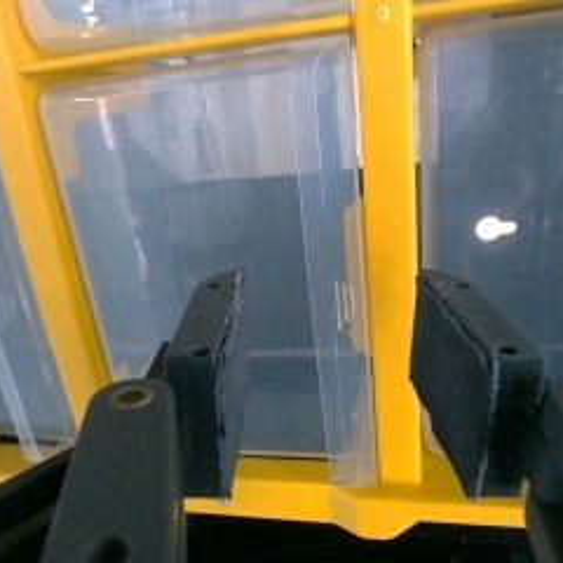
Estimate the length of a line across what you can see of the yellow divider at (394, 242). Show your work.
Actual size ≈ 1.2 cm
Opposite edges: (363, 243), (415, 242)
Apparent size = sqrt((415 - 363)^2 + (243 - 242)^2) = 52 px
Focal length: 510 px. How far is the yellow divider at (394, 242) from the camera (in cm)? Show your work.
Distance from the camera = focal length * actual size / apparent size = 510 * 1.2 / 52 = 11.8 cm
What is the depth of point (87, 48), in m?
0.123
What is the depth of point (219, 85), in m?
0.122
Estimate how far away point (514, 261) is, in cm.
13.1
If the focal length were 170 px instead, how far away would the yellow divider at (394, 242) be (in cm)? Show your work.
Distance from the camera = focal length * actual size / apparent size = 170 * 1.2 / 52 = 3.9 cm
